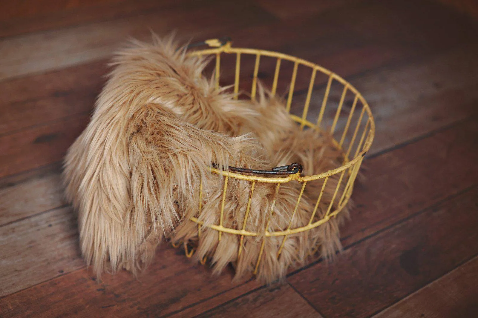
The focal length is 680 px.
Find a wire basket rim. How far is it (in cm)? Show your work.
Pixel: (318, 67)
Edges: (213, 39), (352, 165)
Apparent size = sqrt((352 - 213)^2 + (165 - 39)^2) = 188 px
Real size: about 25.7 cm
Depth = focal length * real size / apparent size = 680 * 25.7 / 188 = 93.0 cm
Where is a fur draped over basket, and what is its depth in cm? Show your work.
Pixel: (178, 156)
Edges: (82, 133), (343, 217)
Apparent size = sqrt((343 - 82)^2 + (217 - 133)^2) = 274 px
Real size: about 33.4 cm
Depth = focal length * real size / apparent size = 680 * 33.4 / 274 = 82.9 cm
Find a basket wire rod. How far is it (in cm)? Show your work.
Pixel: (265, 230)
Edges: (254, 274), (278, 183)
Apparent size = sqrt((278 - 254)^2 + (274 - 183)^2) = 94 px
Real size: about 11.7 cm
Depth = focal length * real size / apparent size = 680 * 11.7 / 94 = 84.6 cm
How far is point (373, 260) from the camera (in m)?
0.903
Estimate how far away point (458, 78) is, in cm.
127.9
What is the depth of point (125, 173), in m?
0.798
